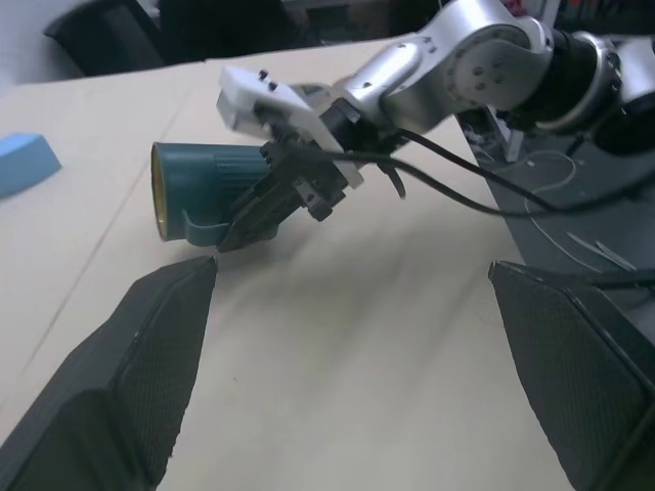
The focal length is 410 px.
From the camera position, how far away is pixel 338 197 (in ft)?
0.922

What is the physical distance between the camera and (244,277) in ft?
1.144

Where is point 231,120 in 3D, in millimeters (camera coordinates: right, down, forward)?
(-57, -75, 236)

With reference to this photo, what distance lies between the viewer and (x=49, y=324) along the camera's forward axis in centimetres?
33.5

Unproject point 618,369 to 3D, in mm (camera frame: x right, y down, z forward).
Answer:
(44, 19, 60)

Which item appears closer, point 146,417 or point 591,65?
point 146,417

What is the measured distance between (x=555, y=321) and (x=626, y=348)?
14mm

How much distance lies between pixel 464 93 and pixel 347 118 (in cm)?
8.1

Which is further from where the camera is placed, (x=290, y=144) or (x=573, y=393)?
(x=290, y=144)

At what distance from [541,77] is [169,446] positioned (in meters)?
0.303

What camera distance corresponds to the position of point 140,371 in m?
0.063

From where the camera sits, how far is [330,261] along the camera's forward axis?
1.138 feet

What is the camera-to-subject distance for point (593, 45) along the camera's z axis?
0.274 m

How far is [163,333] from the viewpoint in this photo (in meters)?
0.069

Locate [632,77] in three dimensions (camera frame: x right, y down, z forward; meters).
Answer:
(0.209, -0.117, 0.273)

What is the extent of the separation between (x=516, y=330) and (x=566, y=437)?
0.081 feet

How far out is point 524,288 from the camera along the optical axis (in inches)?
3.43

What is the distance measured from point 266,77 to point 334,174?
0.074m

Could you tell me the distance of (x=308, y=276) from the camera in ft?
1.112

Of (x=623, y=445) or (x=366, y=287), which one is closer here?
(x=623, y=445)
